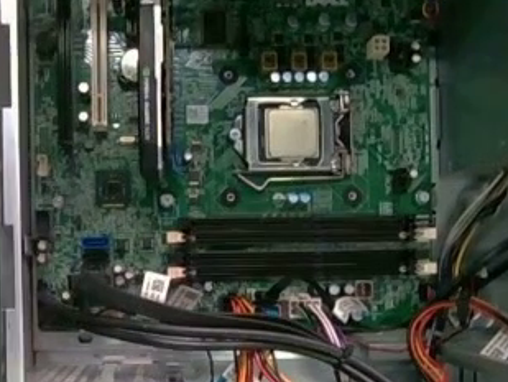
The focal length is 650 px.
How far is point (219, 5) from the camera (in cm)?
39.7
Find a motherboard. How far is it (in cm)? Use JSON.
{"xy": [230, 94], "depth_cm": 39.7}
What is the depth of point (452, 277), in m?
0.390
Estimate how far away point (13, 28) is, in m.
0.248
